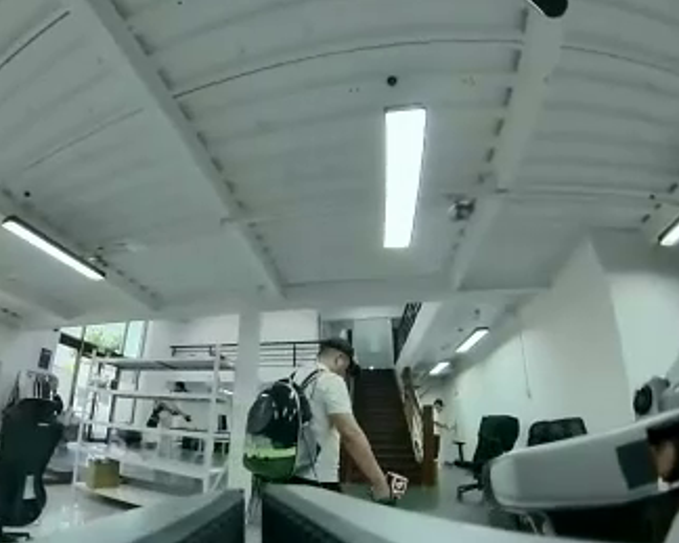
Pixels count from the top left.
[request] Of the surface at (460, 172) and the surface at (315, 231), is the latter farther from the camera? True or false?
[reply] true
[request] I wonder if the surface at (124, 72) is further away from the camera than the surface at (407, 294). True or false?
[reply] false
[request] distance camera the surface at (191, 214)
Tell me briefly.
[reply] I'd estimate 2.65 m.
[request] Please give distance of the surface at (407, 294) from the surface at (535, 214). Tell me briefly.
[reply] It comes to 1.62 m.
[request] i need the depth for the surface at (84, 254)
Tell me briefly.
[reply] I'd say 2.85 m.
